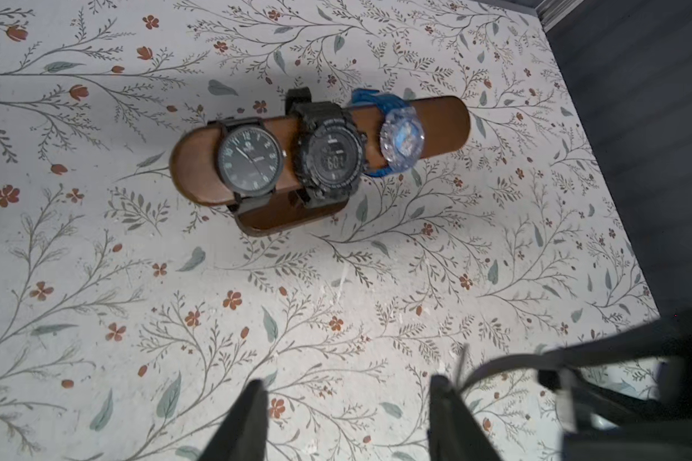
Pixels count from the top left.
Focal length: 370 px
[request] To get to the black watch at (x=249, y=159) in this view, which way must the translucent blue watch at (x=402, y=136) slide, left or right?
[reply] left
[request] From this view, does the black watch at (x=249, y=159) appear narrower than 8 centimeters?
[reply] yes
